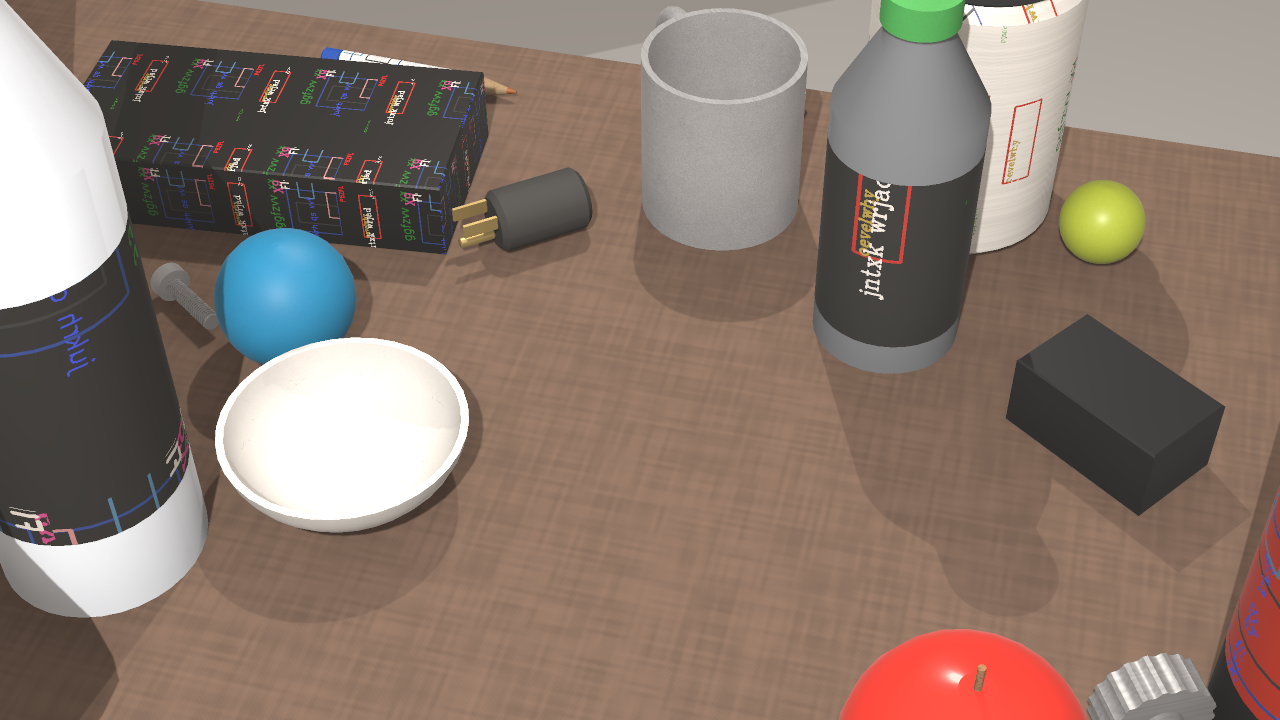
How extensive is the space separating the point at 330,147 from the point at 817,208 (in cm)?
21.8

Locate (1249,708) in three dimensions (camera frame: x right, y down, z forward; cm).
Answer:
(19.3, 11.0, 57.5)

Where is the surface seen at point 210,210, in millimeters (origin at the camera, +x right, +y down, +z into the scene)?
(-189, -66, 799)

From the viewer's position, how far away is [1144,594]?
0.659m

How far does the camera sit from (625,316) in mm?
767

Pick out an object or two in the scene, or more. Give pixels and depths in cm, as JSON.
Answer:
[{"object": "bolt", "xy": [180, 291], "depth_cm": 76.4}, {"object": "box", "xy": [291, 143], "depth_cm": 79.4}]

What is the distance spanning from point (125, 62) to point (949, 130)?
15.61 inches

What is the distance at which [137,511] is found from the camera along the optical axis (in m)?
0.630

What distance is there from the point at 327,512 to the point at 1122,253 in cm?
35.1

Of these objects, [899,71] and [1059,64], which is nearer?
[899,71]

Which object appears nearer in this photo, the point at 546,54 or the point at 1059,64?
the point at 1059,64

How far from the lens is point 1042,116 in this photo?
2.445 ft

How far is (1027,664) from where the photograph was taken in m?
0.552

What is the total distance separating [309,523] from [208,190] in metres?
0.204

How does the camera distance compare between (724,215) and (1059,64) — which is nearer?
(1059,64)

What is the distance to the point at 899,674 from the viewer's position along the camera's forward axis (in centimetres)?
55.1

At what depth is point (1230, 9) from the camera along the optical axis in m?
2.134

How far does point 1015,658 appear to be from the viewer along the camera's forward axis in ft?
1.812
